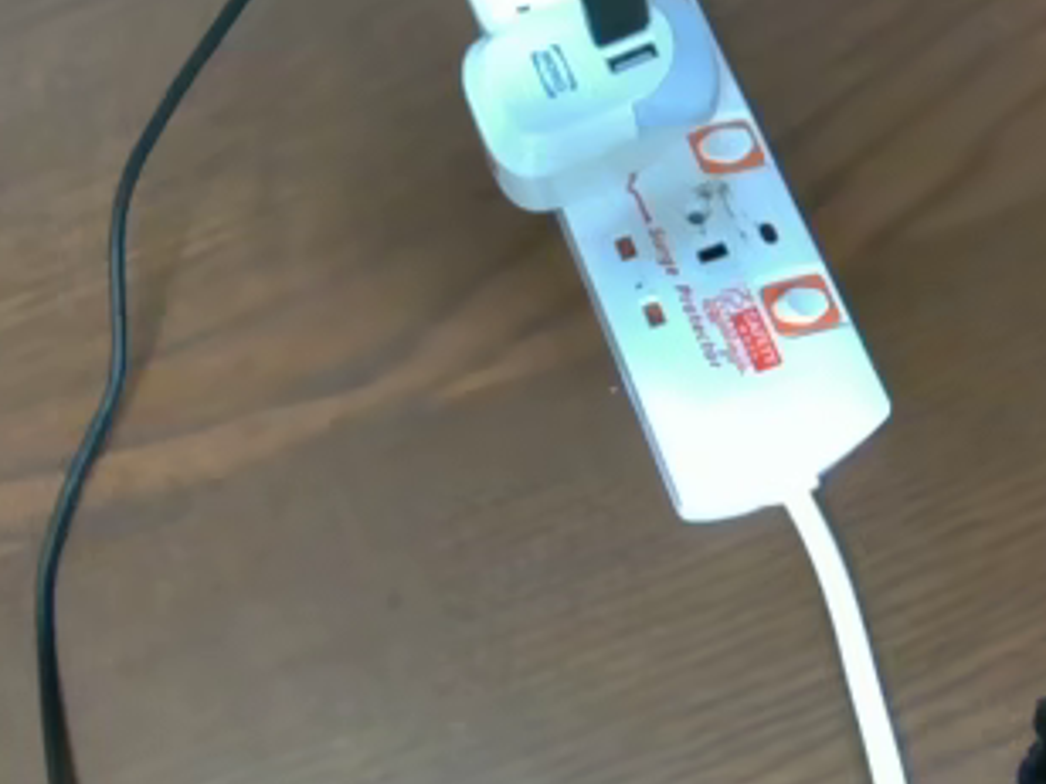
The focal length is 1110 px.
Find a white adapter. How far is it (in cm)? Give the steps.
Location: (623, 134)
Edges: (676, 504), (886, 401)
Apparent span = sqrt((886 - 676)^2 + (504 - 401)^2) = 234 px
Actual span: about 6.5 cm
Depth = focal length * actual span / apparent span = 1110 * 6.5 / 234 = 30.8 cm
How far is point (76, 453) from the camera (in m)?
0.364
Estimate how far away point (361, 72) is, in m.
0.383
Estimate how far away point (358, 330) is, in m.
0.359
